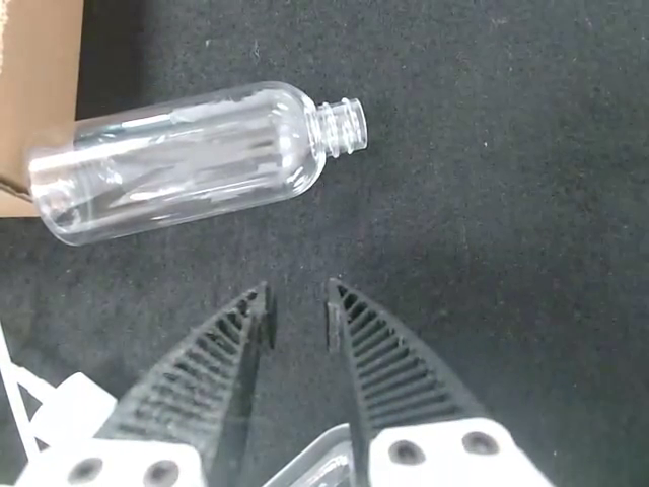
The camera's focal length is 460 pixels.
Question: What is the depth value of the spot at pixel (481, 246)? Report lengths in centimetres. Roughly is fine.
Answer: ~18 centimetres

Question: Estimate how far from the lens the box at (35, 82) is. Report lengths in centimetres. Roughly is fine.
Answer: ~16 centimetres

Question: How far into the scene is the bottle at (192, 163), counting from the camera? Report lengths in centimetres. Roughly is fine.
Answer: ~15 centimetres

Question: What's the as-the-crow-flies distance from the spot at pixel (532, 157) to the bottle at (192, 163)? Report lengths in centimetres. Roughly is fine.
Answer: ~14 centimetres

Question: Need the farther of the spot at pixel (532, 157) and the spot at pixel (141, 201) from the camera.
Answer: the spot at pixel (532, 157)

